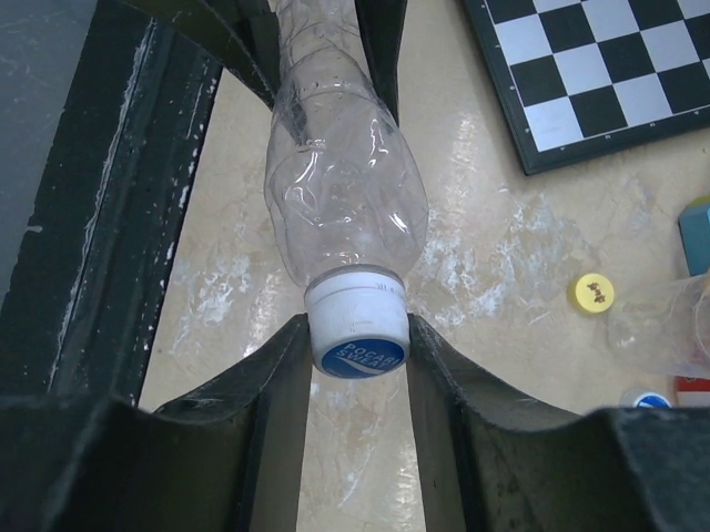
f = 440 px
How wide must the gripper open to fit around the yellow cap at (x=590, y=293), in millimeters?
31 mm

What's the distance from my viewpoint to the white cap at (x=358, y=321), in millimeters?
124 mm

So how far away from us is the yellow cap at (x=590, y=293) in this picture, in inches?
12.4 in

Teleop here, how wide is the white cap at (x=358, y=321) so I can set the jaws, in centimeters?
2.9 cm

